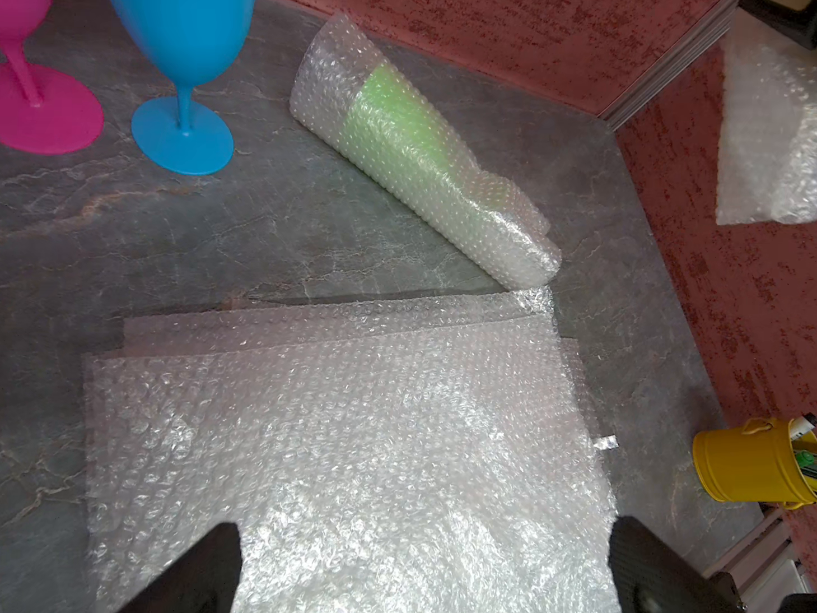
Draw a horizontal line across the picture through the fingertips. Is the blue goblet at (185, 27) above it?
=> Yes.
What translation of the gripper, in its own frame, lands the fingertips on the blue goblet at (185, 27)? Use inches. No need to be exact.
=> Move the gripper 5 in left, 5 in up and 8 in forward.
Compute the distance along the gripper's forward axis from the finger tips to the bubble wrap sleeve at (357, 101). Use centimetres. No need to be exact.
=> Around 33 cm forward.
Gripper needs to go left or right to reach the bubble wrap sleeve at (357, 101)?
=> Left, that's it.
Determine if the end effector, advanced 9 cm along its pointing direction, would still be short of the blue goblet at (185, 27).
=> yes
